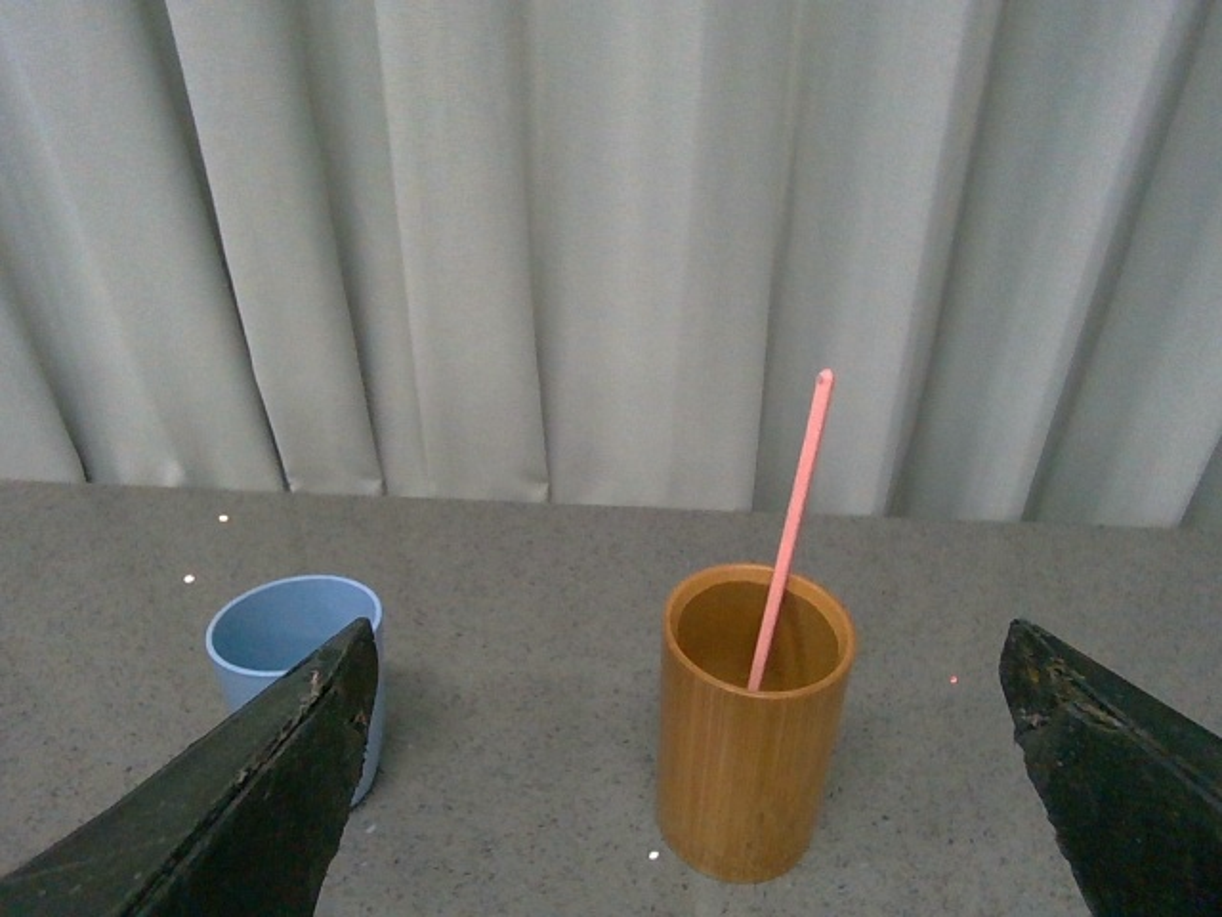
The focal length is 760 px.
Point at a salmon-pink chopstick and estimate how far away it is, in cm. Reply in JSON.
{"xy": [825, 381], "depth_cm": 33.8}
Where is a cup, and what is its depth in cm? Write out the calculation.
Location: (745, 755)
Edges: (660, 719), (838, 727)
Apparent size = √((838 − 660)² + (727 − 719)²) = 178 px
Real size ≈ 7.6 cm
Depth = focal length × real size / apparent size = 760 × 7.6 / 178 = 32.4 cm
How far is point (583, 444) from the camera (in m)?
0.631
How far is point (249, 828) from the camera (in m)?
0.071
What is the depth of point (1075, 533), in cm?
60.0
